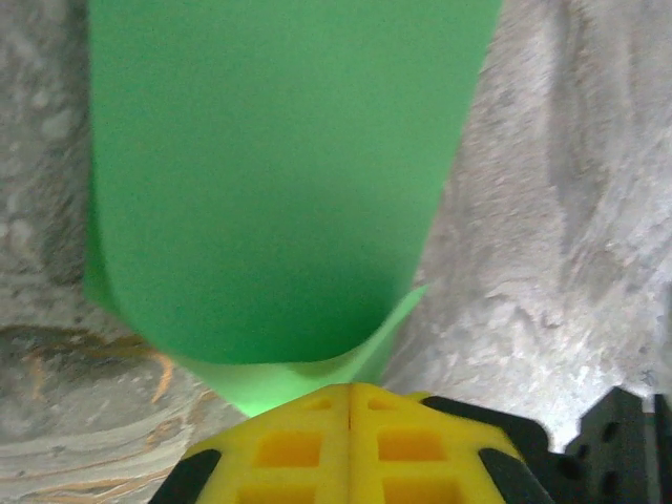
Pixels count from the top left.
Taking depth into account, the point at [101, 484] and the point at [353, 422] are 6.8 centimetres apart.
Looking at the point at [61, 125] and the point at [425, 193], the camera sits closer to the point at [61, 125].
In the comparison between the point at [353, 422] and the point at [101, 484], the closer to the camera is the point at [353, 422].
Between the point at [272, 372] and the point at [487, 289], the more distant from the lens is the point at [487, 289].
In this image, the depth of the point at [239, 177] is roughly 9.0 centimetres.
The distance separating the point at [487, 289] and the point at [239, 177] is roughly 13.1 centimetres.
